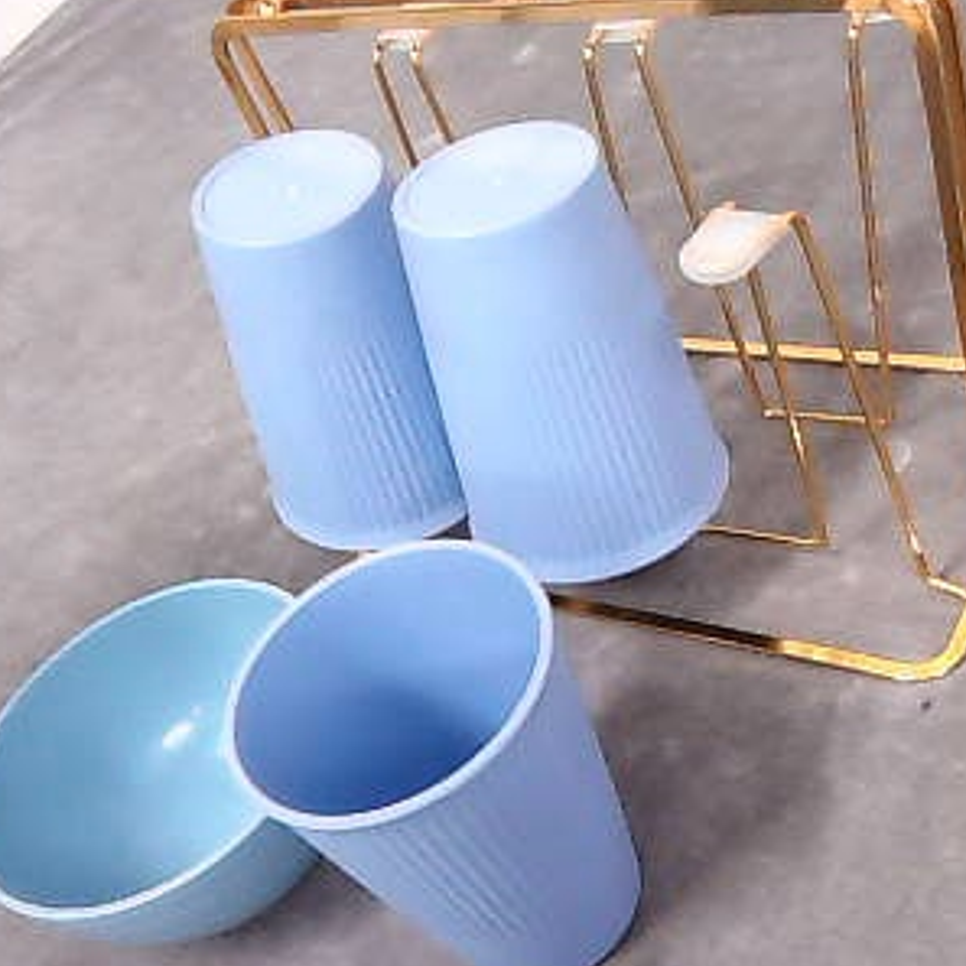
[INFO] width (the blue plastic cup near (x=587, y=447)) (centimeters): 6.6
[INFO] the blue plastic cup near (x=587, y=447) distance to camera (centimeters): 40.1
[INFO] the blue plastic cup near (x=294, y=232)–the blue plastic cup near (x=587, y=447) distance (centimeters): 9.9
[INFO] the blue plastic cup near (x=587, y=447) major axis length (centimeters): 12.5
